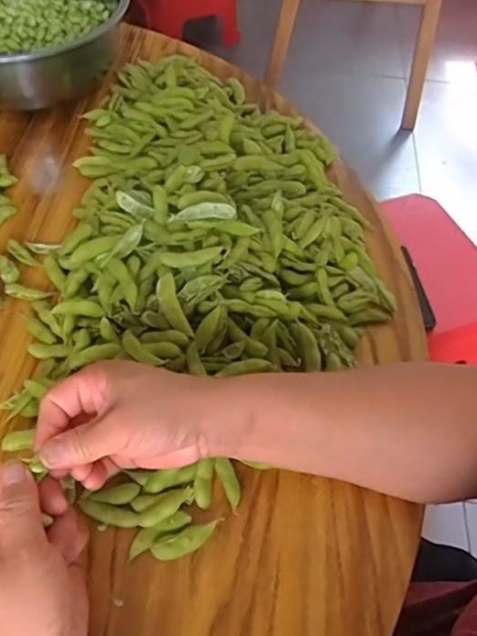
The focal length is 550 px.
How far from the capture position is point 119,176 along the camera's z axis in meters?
0.573

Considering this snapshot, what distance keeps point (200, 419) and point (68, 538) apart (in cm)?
10.6

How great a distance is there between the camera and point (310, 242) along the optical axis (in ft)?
1.740

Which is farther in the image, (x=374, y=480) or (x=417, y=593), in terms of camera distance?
(x=417, y=593)

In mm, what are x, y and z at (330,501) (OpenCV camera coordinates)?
(67, 134, 405)

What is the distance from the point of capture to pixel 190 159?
20.42 inches

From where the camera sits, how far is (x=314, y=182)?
23.57 inches

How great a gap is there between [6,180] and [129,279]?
9.32 inches

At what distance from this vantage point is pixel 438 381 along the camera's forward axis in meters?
0.388

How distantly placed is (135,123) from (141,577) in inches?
18.13

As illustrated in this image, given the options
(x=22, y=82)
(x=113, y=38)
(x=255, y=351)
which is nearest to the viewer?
(x=255, y=351)

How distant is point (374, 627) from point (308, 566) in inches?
2.14

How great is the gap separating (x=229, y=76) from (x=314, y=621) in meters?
0.636

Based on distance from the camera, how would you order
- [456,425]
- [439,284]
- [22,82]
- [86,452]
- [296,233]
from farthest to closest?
[439,284] → [22,82] → [296,233] → [456,425] → [86,452]

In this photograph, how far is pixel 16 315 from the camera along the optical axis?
18.94 inches

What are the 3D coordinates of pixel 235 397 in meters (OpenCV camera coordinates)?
(-0.002, 0.050, 0.350)

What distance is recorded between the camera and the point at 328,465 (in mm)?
377

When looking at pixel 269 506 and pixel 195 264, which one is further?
pixel 195 264

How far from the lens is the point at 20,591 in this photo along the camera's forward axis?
0.282 metres

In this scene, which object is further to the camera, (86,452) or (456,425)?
(456,425)

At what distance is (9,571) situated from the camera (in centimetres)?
28.5

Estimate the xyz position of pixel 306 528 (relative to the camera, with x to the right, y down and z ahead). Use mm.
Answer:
(48, 150, 394)

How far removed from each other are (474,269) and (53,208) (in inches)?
27.11
